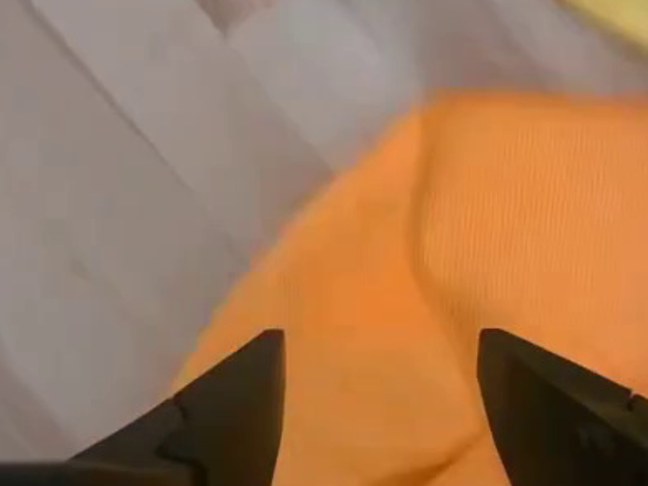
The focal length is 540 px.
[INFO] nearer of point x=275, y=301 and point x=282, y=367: Point x=282, y=367.
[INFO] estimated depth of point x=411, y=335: 0.180 m.
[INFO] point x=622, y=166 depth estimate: 0.187 m.
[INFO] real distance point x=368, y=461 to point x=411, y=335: 0.049 m.
